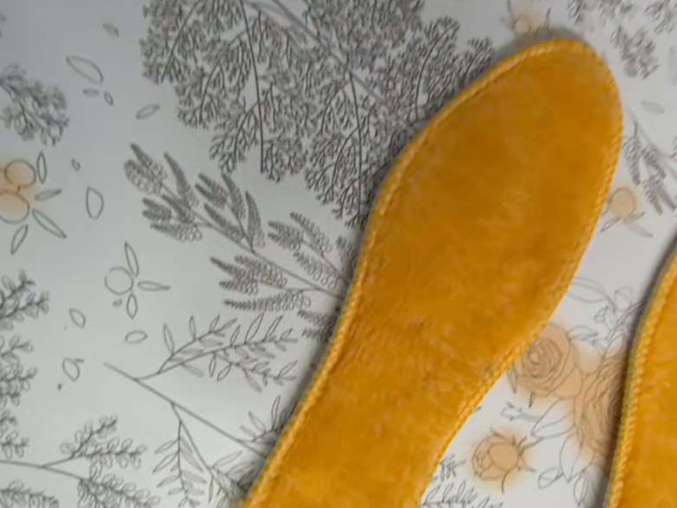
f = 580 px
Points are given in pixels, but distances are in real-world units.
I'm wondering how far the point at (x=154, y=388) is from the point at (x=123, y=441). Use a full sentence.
Going straight from the point at (x=123, y=441) to the point at (x=154, y=388) covers 1.8 centimeters.

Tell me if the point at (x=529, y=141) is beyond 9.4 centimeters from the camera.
Yep.

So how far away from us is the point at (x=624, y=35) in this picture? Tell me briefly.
The point at (x=624, y=35) is at a depth of 22.2 centimeters.

